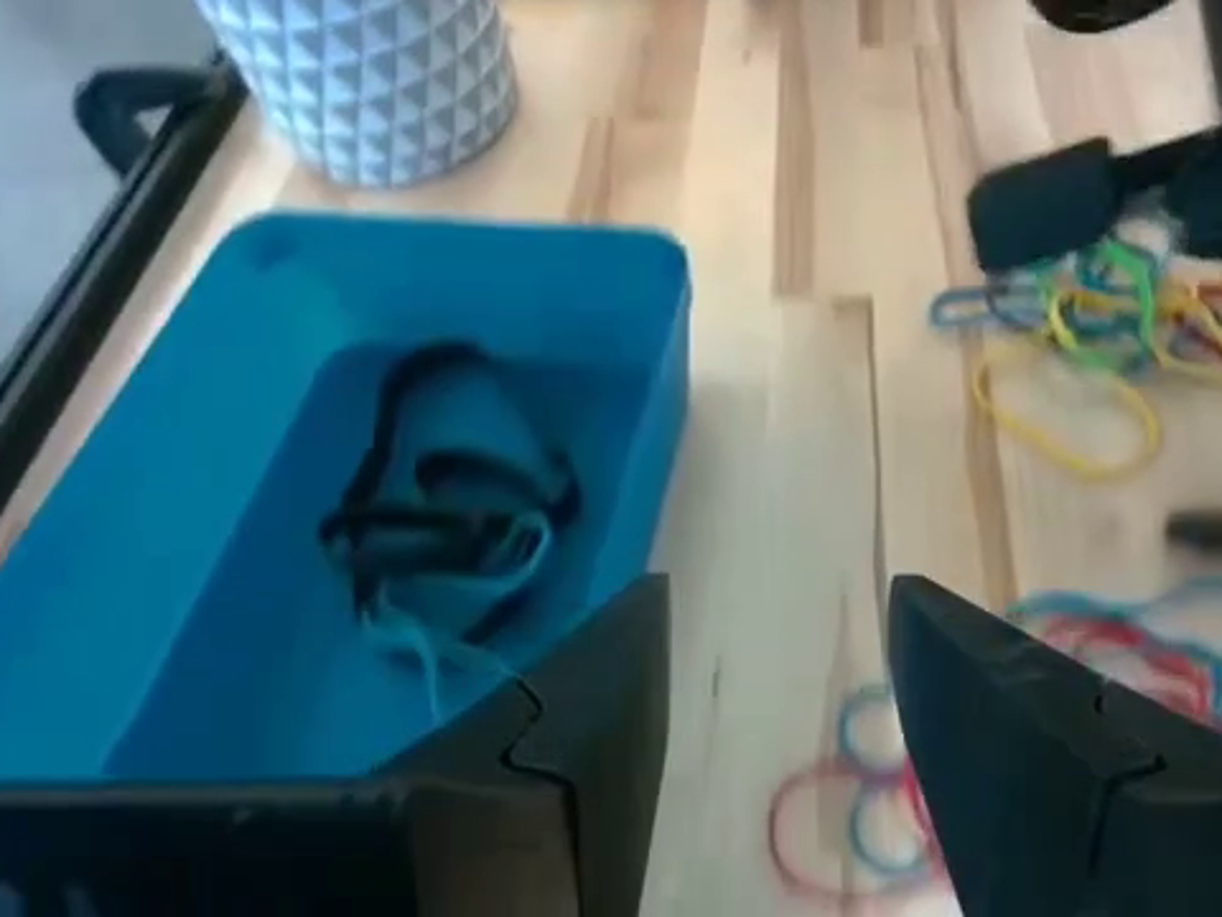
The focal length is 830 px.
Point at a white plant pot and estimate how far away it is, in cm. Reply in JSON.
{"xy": [380, 75], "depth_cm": 37.3}
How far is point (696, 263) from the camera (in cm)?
37.4
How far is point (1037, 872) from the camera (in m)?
0.068
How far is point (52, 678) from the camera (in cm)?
26.2
